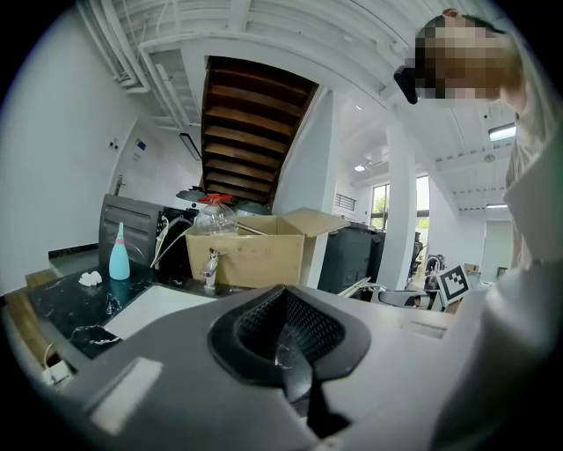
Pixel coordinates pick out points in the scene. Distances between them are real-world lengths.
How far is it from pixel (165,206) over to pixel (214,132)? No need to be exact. They're about 1.5 m apart.
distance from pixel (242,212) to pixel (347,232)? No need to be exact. Roughly 1.1 m in a straight line.
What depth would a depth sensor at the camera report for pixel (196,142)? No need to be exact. I'd estimate 2.3 m.
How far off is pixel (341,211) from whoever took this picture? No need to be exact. Its depth is about 5.0 m.
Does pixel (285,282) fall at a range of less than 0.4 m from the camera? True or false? false
